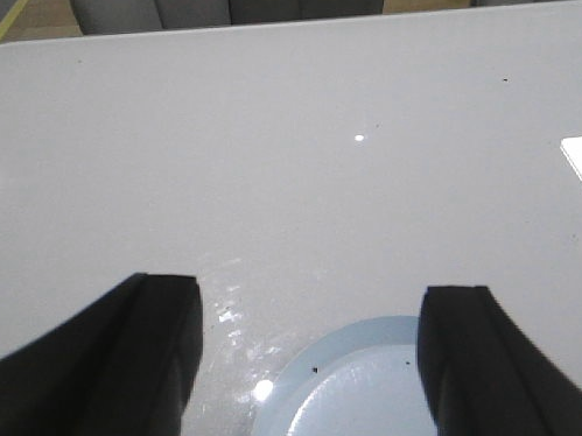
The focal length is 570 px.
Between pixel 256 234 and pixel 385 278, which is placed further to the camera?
pixel 256 234

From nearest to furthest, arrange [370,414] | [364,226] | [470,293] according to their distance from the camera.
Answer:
[470,293], [370,414], [364,226]

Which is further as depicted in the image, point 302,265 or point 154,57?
point 154,57

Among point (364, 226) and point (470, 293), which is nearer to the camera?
point (470, 293)

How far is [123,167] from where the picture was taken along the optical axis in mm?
551

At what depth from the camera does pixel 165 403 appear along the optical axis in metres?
0.088

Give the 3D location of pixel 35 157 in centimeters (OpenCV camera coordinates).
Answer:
(-24.8, -5.9, 57.0)

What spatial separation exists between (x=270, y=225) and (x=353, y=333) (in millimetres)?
127

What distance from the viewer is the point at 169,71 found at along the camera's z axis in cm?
67.7

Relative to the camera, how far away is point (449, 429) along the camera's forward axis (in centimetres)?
8.9

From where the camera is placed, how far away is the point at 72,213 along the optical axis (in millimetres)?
507

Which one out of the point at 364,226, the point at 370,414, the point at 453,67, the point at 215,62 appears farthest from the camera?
the point at 215,62

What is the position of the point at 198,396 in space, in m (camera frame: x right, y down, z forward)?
(-0.058, 0.113, 0.374)

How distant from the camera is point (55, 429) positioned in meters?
0.076

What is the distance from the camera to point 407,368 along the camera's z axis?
14.81 inches

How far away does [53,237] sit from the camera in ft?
1.600

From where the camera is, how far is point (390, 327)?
400 mm

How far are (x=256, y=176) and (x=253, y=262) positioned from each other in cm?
10.6

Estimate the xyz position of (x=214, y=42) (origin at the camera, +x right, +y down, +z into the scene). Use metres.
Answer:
(-0.098, -0.224, 0.724)

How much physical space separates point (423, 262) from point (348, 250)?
60 millimetres

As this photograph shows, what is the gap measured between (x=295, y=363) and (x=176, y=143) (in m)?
0.278

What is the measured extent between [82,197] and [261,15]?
607mm

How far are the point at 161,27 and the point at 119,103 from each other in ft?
1.286
